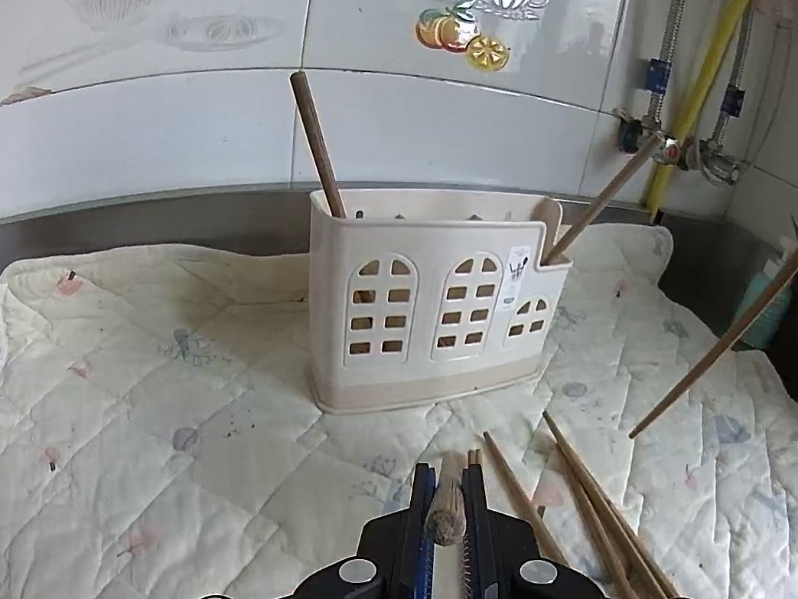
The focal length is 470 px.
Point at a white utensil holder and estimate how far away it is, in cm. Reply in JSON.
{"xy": [439, 301], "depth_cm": 30.8}
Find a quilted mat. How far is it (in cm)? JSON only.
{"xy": [156, 446], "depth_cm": 26.5}
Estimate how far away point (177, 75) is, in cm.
29.5
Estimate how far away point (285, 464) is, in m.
0.281
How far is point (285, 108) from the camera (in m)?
0.356
